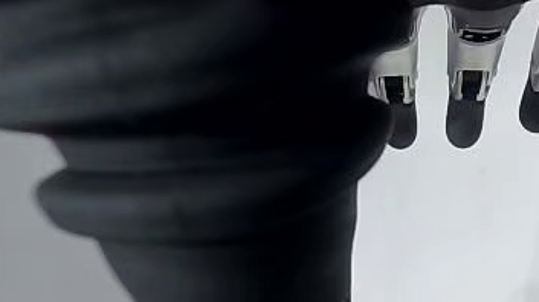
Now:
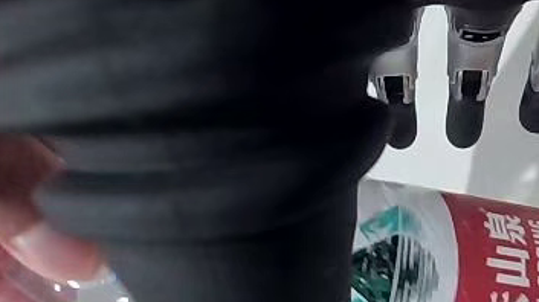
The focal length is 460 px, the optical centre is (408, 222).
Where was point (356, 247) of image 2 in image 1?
out of view
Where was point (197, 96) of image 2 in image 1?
on the gripper
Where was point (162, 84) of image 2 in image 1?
on the gripper
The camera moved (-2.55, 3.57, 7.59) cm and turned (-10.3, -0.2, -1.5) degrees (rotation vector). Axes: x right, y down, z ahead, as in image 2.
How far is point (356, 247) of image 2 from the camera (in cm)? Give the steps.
Same point in image 1: out of view, so can't triangulate
Estimated depth ≈ 10.4 cm
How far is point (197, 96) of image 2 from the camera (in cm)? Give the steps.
Same point in image 1: it moves with the camera, so can't triangulate
Estimated depth ≈ 4.4 cm
